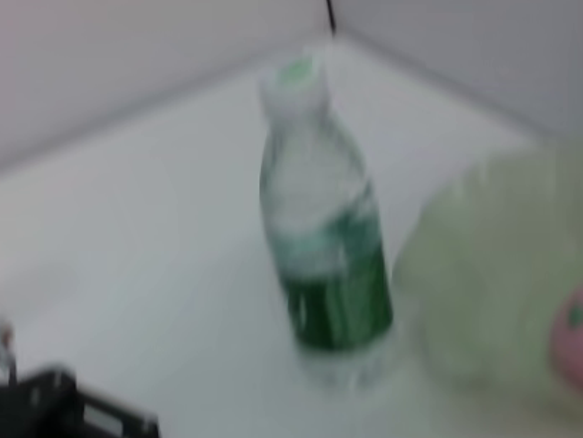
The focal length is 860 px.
sensor-to-bottle distance	16.9 in.
grip width for the bottle	2.2 in.
the bottle end-to-end length	6.1 in.
